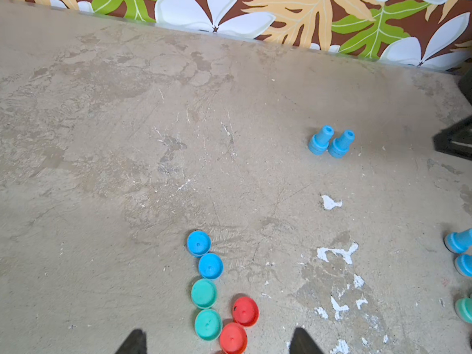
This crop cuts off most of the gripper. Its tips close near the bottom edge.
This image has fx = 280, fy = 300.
<question>How far do the arm's fingertips sit from the small round blue plastic cap @ (198, 241)? No need to be exact.</question>
<answer>Looks like 8 inches.</answer>
